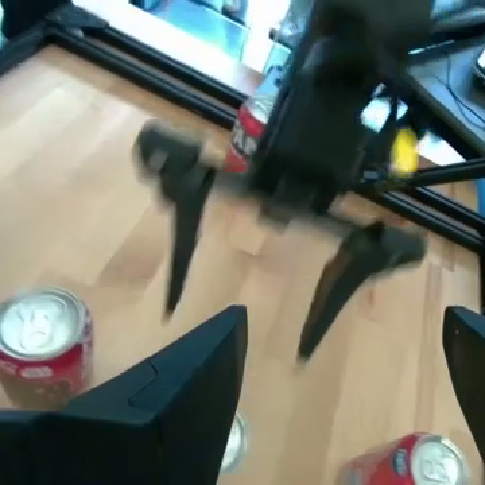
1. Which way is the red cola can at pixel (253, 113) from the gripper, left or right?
left
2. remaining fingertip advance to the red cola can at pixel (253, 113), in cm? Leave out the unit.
42.5
